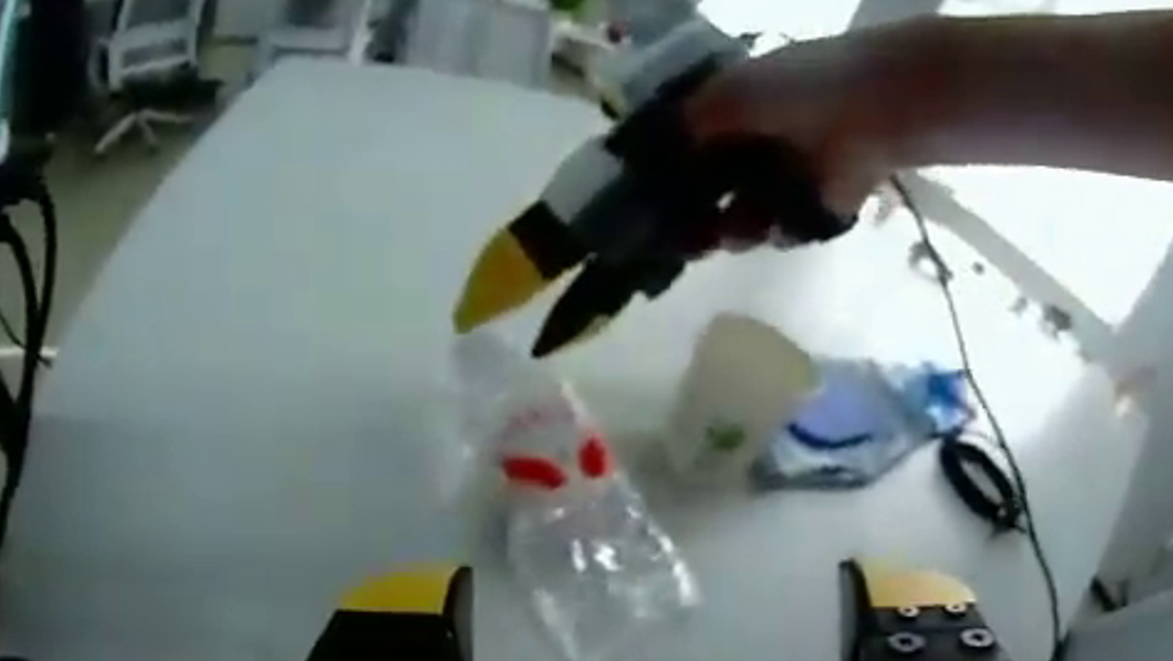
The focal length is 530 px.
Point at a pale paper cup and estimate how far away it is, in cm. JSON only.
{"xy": [748, 380], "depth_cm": 24.6}
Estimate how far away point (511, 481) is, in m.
0.192
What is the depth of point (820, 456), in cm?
34.1
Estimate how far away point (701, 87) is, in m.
0.207
